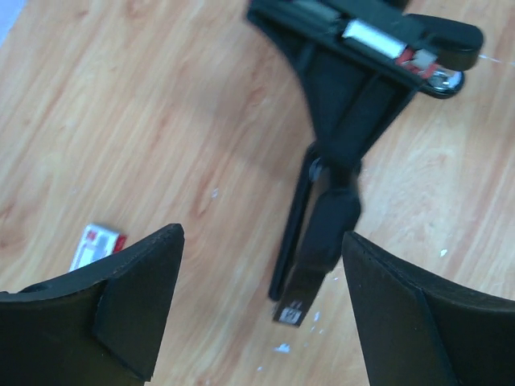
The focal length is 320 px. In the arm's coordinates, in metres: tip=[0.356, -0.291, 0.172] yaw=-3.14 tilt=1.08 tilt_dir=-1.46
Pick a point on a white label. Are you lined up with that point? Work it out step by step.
White label: pixel (290, 312)
Where the gripper would land if it went straight down: (287, 245)
Gap right in the image ~ 0.002 m
Gap up in the image ~ -0.051 m
Image right, in the arm's axes = (cos(yaw), sin(yaw)) = (cos(-3.14), sin(-3.14)) = (-1.000, -0.002)
Image up, in the arm's axes = (-sin(yaw), cos(yaw)) = (0.002, -1.000)
Move = gap right * image right + gap up * image up = 0.002 * (-1.000, -0.002) + (-0.051) * (0.002, -1.000) = (-0.002, 0.051) m
New position = tip + move = (0.356, -0.291) + (-0.002, 0.051) = (0.354, -0.240) m
Length of the move = sqrt((-0.002)**2 + 0.051**2) = 0.051 m
Lined up (within 0.02 m)? 0.051 >= 0.02, so no
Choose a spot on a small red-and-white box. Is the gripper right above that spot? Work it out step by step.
Small red-and-white box: pixel (96, 244)
Where the gripper would land if it went straight down: (287, 245)
Gap right in the image ~ -0.196 m
Gap up in the image ~ -0.002 m
Image right, in the arm's axes = (cos(yaw), sin(yaw)) = (cos(-3.14), sin(-3.14)) = (-1.000, -0.002)
Image up, in the arm's axes = (-sin(yaw), cos(yaw)) = (0.002, -1.000)
Move = gap right * image right + gap up * image up = -0.196 * (-1.000, -0.002) + (-0.002) * (0.002, -1.000) = (0.196, 0.002) m
New position = tip + move = (0.356, -0.291) + (0.196, 0.002) = (0.552, -0.289) m
Length of the move = sqrt(0.196**2 + 0.002**2) = 0.196 m
Lined up (within 0.02 m)? 0.196 >= 0.02, so no
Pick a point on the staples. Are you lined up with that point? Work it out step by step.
Staples: pixel (374, 39)
Where the gripper would land if it went straight down: (287, 245)
Gap right in the image ~ 0.055 m
Gap up in the image ~ 0.094 m
Image right, in the arm's axes = (cos(yaw), sin(yaw)) = (cos(-3.14), sin(-3.14)) = (-1.000, -0.002)
Image up, in the arm's axes = (-sin(yaw), cos(yaw)) = (0.002, -1.000)
Move = gap right * image right + gap up * image up = 0.055 * (-1.000, -0.002) + 0.094 * (0.002, -1.000) = (-0.055, -0.094) m
New position = tip + move = (0.356, -0.291) + (-0.055, -0.094) = (0.301, -0.385) m
Length of the move = sqrt((-0.055)**2 + (-0.094)**2) = 0.109 m
Lined up (within 0.02 m)? 0.109 >= 0.02, so no
